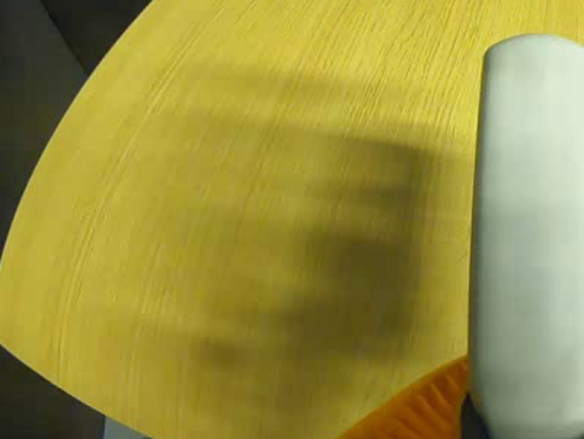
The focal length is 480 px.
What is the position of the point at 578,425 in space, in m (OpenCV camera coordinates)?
(0.057, 0.058, 0.085)

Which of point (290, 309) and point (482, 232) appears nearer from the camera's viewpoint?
point (482, 232)

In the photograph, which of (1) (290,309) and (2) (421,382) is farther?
(1) (290,309)

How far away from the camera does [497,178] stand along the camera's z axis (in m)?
0.111

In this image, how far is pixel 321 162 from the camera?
30.4 cm

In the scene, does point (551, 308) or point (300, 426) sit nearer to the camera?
point (551, 308)

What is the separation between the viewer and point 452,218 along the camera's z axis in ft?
0.888

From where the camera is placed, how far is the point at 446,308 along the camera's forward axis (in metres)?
0.250

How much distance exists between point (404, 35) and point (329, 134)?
11.6 cm

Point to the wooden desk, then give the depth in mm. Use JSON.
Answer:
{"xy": [261, 95], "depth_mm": 336}

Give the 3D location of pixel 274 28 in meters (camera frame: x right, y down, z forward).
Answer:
(-0.027, -0.171, 0.363)

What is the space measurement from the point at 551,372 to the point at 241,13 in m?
0.389

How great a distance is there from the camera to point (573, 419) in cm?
8.5

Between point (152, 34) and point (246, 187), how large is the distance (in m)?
0.206

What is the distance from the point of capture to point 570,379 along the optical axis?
8.8 centimetres

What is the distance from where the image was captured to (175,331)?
0.929 ft

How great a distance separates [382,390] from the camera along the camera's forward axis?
24.2 centimetres

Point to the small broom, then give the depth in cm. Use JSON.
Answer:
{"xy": [533, 226], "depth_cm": 10.1}

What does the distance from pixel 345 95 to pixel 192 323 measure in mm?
202
